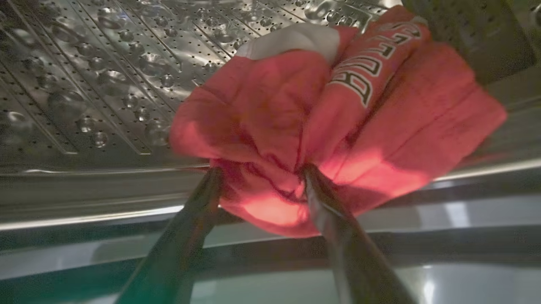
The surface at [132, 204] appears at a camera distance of 14 cm.
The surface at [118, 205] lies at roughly 14 cm from the camera.
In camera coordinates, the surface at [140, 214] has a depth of 14 cm.
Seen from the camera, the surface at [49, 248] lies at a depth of 12 cm.
